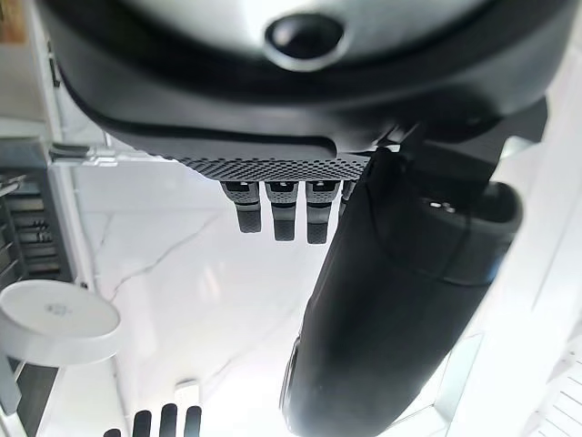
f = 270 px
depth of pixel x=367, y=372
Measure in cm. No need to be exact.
7

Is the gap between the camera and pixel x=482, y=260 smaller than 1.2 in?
No.

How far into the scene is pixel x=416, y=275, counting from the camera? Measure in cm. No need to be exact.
6

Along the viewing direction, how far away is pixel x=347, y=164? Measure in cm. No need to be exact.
9

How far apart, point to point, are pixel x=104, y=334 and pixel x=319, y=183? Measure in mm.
399

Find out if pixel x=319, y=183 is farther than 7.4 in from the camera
No.

